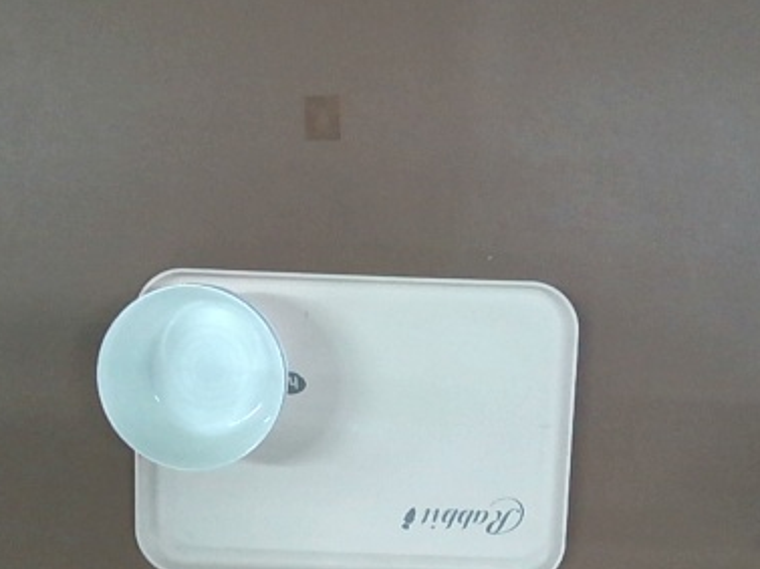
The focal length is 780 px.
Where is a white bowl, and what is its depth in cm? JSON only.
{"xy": [190, 374], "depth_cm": 53.8}
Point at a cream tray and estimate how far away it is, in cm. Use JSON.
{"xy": [450, 434], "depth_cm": 55.8}
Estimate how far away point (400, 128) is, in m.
0.537
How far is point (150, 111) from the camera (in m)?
0.536
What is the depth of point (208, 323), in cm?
53.2
